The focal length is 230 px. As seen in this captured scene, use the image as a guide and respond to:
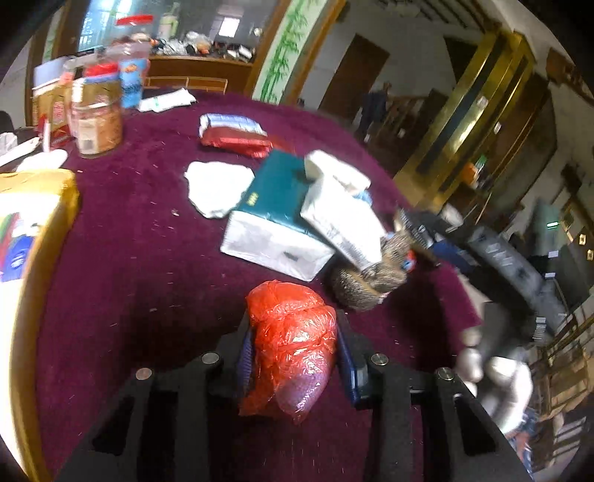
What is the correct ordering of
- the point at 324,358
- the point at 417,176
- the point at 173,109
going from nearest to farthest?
the point at 324,358, the point at 173,109, the point at 417,176

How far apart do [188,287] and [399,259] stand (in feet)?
0.622

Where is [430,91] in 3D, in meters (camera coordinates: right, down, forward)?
(2.747, -3.312, 3.048)

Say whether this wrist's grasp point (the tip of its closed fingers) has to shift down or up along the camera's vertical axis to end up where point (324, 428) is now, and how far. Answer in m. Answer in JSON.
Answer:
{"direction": "down", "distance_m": 0.096}

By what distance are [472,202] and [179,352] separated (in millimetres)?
2846

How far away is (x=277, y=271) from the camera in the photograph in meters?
0.214

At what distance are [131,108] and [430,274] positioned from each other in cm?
64.9

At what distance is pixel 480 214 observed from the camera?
203.5 cm

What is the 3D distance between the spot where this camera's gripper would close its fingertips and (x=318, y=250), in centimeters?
7.4

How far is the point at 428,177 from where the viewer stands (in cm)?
180.3

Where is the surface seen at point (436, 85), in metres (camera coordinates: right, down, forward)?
(2.862, -3.425, 2.906)

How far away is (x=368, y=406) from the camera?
0.064 metres

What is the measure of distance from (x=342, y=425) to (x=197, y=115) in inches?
22.04

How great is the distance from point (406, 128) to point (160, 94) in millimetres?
3573

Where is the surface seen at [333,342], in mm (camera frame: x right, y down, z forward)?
(18, 39, 96)

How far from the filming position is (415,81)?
3.143 metres

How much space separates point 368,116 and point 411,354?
338.6 centimetres

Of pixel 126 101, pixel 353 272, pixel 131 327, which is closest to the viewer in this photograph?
pixel 131 327

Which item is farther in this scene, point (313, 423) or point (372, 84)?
point (372, 84)

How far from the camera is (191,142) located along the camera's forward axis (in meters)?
0.310

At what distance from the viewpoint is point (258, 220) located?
17.3 cm

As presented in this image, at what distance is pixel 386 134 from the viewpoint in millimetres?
2880

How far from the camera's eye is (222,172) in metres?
0.234

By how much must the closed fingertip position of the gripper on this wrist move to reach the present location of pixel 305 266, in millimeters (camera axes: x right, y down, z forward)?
(11, -26, 74)

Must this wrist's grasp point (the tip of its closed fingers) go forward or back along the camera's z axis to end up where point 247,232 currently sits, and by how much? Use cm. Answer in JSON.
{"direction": "forward", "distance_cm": 5.2}

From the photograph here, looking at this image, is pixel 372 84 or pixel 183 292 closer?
pixel 183 292

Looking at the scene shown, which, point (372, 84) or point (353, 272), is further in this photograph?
point (372, 84)
